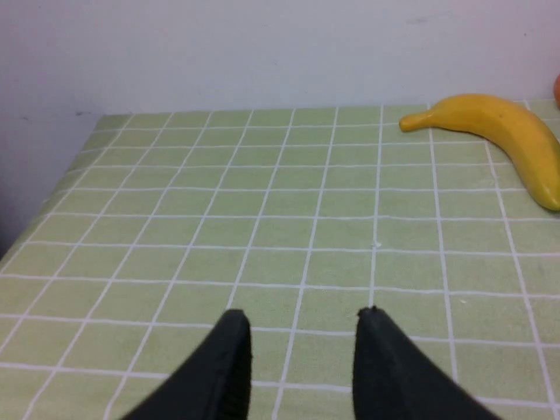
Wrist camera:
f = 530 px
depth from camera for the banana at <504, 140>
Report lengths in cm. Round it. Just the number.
44
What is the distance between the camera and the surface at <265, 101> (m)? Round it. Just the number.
0.59
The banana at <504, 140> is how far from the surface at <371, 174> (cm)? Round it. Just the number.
11
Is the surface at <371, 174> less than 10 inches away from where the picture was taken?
No
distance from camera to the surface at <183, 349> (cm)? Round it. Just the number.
32
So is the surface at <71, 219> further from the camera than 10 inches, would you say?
Yes
